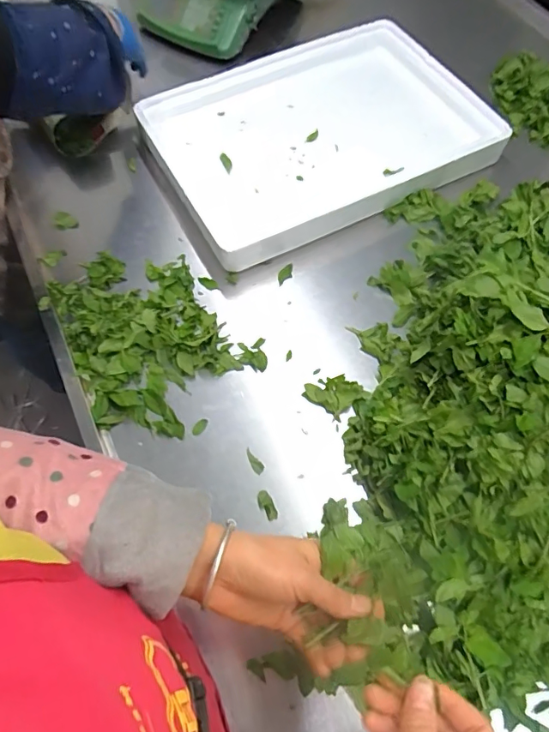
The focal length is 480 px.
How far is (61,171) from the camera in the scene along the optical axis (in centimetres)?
86.0

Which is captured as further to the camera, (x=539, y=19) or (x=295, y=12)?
(x=539, y=19)

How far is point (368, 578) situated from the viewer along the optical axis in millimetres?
386

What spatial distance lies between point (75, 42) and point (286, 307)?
16.42 inches

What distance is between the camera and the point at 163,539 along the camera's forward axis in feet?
1.150

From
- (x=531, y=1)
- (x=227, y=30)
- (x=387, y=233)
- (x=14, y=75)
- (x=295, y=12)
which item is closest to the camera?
(x=14, y=75)

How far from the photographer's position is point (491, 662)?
43.9cm

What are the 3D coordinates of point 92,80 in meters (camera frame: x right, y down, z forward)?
(-0.236, -0.370, 0.627)

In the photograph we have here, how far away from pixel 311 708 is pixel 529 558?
25.7 centimetres

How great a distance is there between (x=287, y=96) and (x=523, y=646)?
849mm

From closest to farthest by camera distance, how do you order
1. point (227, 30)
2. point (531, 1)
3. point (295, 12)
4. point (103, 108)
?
point (103, 108)
point (227, 30)
point (295, 12)
point (531, 1)

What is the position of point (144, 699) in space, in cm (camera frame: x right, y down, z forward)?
(-6.6, 16.8, 24.5)

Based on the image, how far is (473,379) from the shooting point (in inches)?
19.66

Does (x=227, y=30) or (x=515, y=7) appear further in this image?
(x=515, y=7)

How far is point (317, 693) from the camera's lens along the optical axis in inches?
18.91

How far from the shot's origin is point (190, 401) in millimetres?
622

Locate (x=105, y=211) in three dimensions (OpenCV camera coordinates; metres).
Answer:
(-0.321, -0.295, 0.923)

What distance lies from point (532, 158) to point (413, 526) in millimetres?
672

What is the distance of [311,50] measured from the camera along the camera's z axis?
34.30 inches

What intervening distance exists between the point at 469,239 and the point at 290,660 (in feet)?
1.831

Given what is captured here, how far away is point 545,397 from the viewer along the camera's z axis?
46.6cm

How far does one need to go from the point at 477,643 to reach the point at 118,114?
868mm

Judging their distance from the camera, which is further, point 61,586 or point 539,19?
point 539,19
